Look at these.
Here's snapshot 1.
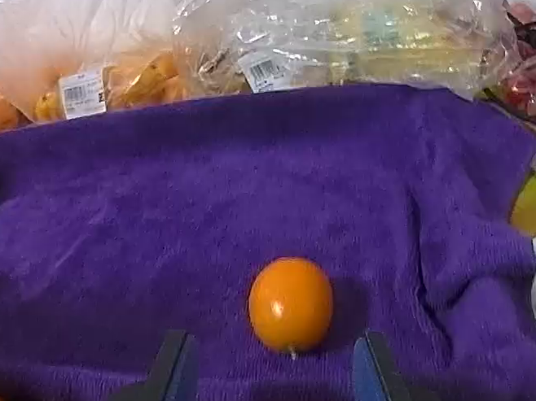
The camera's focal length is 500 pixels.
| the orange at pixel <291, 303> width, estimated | 3.1 cm |
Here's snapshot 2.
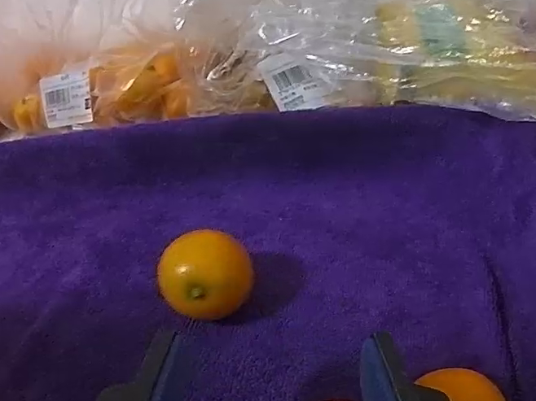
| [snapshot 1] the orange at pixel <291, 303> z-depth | 17.6 cm |
